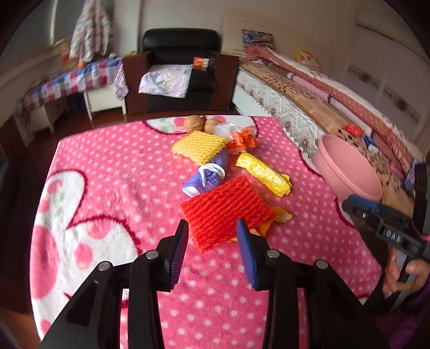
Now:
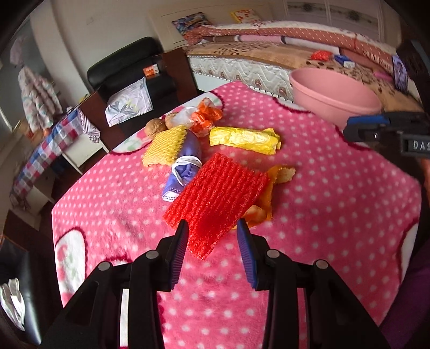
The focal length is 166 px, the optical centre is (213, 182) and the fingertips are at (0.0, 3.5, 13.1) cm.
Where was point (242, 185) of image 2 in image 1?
[253, 210]
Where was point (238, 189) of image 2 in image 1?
[250, 212]
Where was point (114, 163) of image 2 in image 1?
[143, 133]
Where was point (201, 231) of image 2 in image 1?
[210, 230]
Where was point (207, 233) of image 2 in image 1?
[214, 234]
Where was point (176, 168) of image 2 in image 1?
[204, 171]
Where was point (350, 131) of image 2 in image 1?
[347, 205]
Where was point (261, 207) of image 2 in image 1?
[258, 233]
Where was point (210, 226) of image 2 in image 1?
[219, 230]
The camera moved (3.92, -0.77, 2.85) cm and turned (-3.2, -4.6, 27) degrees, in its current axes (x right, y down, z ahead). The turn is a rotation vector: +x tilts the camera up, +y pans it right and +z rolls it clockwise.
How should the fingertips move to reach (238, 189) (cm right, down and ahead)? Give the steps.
In image 1: (250, 212)
Lens distortion: small
With the camera's turn undone = (250, 212) rotated by (3.2, 4.6, -27) degrees = (271, 180)
Disparity in x = 271 - 238 = 33 px
Pixels from centre = 271 - 213 = 58 px
Depth = (focal length * move right - pixels from centre * move ahead) / disparity = (166 * 3.92 - 58 * 2.85) / 33 = (650.72 - 165.3) / 33 = 485.42 / 33 = 14.7 cm
Right of the camera = (x - centre x) * depth / focal length = (238 - 213) * 14.7 / 166 = 2.2 cm
Down from the camera = (y - centre y) * depth / focal length = (189 - 182) * 14.7 / 166 = 0.6 cm
Offset = (right, down, depth) - fingertips = (2.2, 0.6, 14.7) - (0.0, 3.5, 13.1) = (2.2, -2.9, 1.6) cm
Between the fingers? no
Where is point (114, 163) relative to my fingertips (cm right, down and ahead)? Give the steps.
In image 1: (143, 133)
Lens distortion: too large to triangulate
Depth by eye ~ 26.0 cm
Right of the camera ~ -18.0 cm
Down from the camera ~ -3.4 cm
Offset = (right, down, depth) - fingertips = (-18.0, -3.4, 26.0) - (0.0, 3.5, 13.1) = (-18.0, -6.9, 12.9) cm
Between the fingers? no
